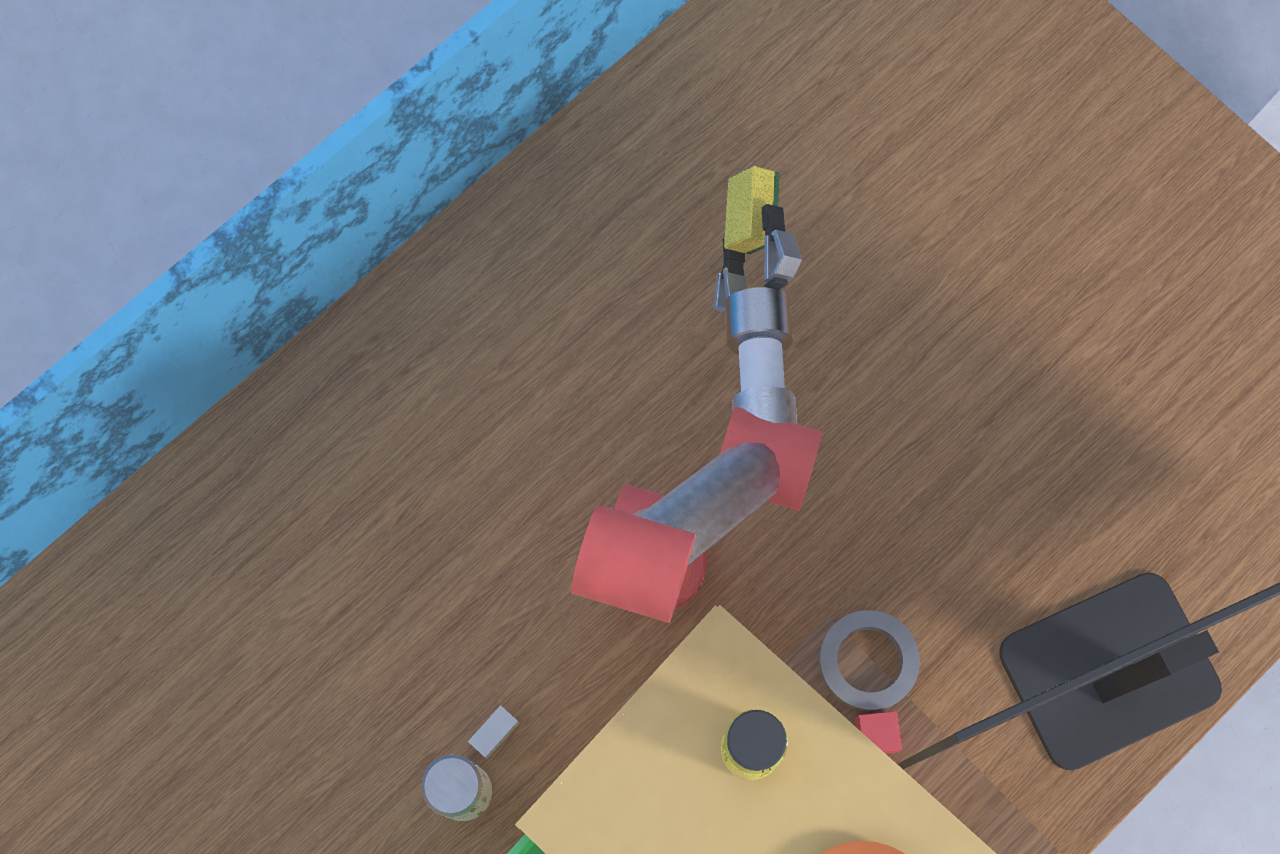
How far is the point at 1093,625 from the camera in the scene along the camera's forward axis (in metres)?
1.978

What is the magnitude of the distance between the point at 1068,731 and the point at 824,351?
533 millimetres

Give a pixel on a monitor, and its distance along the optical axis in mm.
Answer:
(1103, 702), 1949 mm

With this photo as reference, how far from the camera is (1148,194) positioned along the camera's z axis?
2131 millimetres

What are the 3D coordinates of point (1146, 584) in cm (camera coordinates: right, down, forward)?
(59.5, 18.5, 199.0)

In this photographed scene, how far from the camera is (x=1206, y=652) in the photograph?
1.699 meters

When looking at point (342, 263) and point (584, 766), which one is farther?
point (342, 263)

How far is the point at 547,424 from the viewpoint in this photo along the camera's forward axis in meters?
2.059

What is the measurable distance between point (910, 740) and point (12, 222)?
1.802m

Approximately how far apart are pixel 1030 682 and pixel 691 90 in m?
0.851

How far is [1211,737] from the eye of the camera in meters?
2.627

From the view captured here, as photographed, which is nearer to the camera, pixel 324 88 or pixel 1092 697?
pixel 1092 697

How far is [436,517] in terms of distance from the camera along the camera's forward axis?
203.0cm

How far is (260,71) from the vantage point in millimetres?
2945

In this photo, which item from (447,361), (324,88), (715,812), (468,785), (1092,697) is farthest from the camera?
(324,88)

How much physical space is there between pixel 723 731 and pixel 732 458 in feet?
0.914

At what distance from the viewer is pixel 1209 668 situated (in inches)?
77.31

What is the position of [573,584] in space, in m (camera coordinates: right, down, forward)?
(-0.063, 0.149, 1.604)
